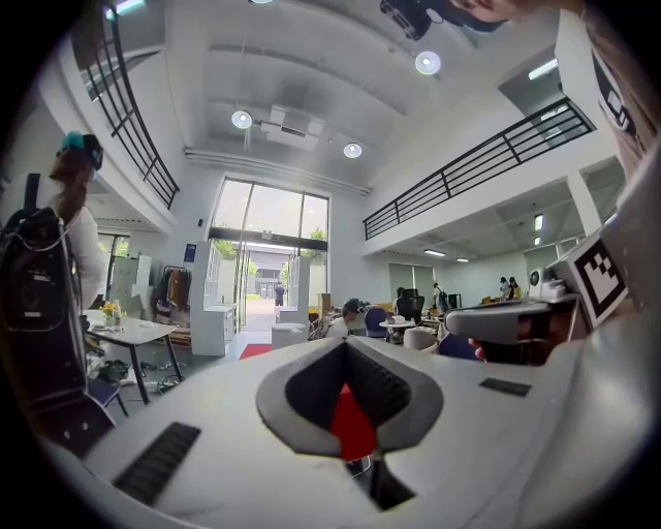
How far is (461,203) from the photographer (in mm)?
2151

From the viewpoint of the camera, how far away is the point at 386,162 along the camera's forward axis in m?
3.696

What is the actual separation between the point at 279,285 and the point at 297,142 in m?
3.566

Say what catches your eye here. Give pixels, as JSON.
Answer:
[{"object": "red cloth", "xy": [352, 423]}]

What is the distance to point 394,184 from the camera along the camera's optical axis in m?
3.507

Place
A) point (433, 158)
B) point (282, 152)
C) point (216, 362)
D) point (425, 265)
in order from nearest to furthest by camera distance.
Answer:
point (216, 362) → point (433, 158) → point (282, 152) → point (425, 265)

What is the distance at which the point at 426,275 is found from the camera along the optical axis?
5.087m

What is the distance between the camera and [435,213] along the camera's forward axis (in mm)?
2585

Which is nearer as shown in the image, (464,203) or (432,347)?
(432,347)

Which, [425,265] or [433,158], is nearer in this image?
[433,158]

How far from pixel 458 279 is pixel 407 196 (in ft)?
11.761

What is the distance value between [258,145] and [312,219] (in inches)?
97.94

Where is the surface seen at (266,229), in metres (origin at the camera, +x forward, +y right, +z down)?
(3.546, -1.744, -0.759)

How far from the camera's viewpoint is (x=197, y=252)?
1928 millimetres

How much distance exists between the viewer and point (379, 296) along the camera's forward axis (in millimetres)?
4269

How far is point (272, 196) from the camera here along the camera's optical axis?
3717mm

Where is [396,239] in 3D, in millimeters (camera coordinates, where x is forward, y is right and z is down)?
(3383, 1288, -495)

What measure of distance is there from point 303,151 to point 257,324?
4.517 metres
